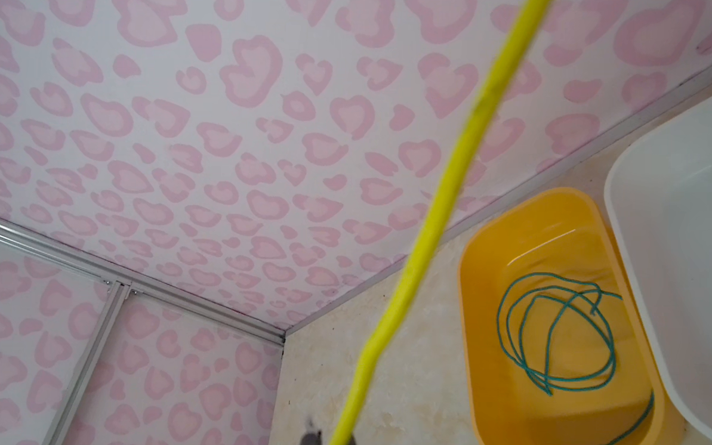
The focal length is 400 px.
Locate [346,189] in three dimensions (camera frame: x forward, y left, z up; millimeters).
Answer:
(626, 18, 47)

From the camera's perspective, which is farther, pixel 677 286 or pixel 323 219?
pixel 323 219

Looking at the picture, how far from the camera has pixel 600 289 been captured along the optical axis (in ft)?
1.372

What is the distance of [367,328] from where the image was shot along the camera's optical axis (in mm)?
710

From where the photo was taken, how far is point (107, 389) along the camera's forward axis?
0.762 meters

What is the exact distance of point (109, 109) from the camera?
1.790 feet

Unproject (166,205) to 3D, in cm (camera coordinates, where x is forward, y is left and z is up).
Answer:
(68.6, 33.9, 2.8)

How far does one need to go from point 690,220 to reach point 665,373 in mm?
156

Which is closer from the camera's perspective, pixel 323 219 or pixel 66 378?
pixel 323 219

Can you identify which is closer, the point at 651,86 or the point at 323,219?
the point at 651,86

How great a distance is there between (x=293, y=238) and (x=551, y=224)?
1.388 ft

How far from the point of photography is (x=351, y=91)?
498 millimetres

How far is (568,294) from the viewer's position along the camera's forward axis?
0.442m

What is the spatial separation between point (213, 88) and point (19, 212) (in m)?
0.538

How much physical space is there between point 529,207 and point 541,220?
0.023m

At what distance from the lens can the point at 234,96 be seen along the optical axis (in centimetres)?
51.4

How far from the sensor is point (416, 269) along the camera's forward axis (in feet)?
0.263

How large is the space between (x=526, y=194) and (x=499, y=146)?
7.6cm

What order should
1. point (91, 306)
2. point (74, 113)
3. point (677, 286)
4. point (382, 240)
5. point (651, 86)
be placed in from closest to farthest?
point (677, 286) < point (651, 86) < point (74, 113) < point (382, 240) < point (91, 306)

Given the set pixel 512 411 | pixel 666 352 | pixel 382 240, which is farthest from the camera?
pixel 382 240

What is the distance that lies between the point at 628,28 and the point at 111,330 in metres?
0.961

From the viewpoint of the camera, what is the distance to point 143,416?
2.566ft

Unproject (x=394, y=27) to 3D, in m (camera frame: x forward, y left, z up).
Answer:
(0.436, -0.039, 0.195)
